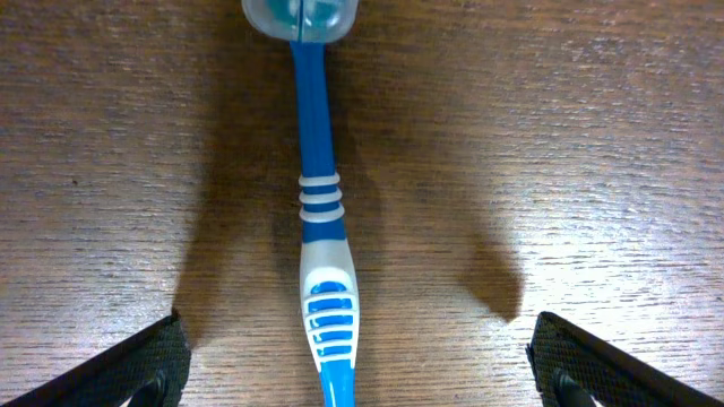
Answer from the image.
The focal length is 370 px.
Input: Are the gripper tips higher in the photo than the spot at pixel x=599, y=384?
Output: Yes.
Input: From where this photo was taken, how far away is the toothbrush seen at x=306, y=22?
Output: The depth is 0.060 metres.
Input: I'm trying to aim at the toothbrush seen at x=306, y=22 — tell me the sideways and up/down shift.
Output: 0.008 metres to the left and 0.073 metres up.
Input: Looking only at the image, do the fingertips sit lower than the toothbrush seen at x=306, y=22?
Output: Yes.
